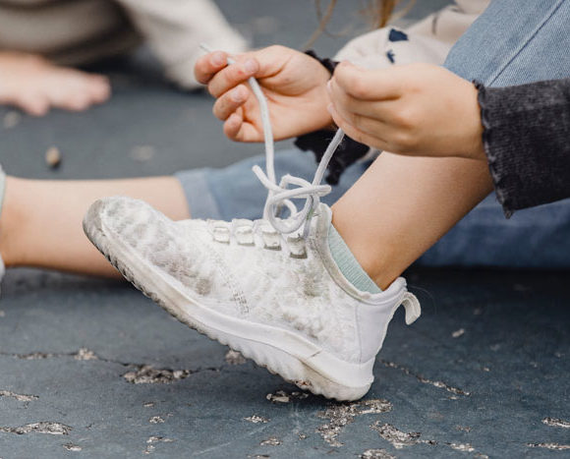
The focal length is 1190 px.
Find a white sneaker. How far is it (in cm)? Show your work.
Pixel: (260, 281)
Edges: (98, 201), (381, 343)
Apparent size = √((381 - 98)² + (343 - 201)²) = 317 px
Real size ≈ 21.1 cm
Depth = focal length · real size / apparent size = 1190 · 21.1 / 317 = 79.2 cm
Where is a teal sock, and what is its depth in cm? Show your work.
Pixel: (349, 263)
Edges: (328, 227), (370, 292)
Apparent size = √((370 - 328)² + (292 - 227)²) = 77 px
Real size ≈ 5.1 cm
Depth = focal length · real size / apparent size = 1190 · 5.1 / 77 = 78.8 cm
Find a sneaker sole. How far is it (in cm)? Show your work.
Pixel: (225, 327)
Edges: (84, 229), (361, 396)
Apparent size = √((361 - 84)² + (396 - 229)²) = 323 px
Real size ≈ 21.5 cm
Depth = focal length · real size / apparent size = 1190 · 21.5 / 323 = 79.2 cm
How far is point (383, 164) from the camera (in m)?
0.81
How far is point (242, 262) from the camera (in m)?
0.80
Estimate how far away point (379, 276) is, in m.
0.80
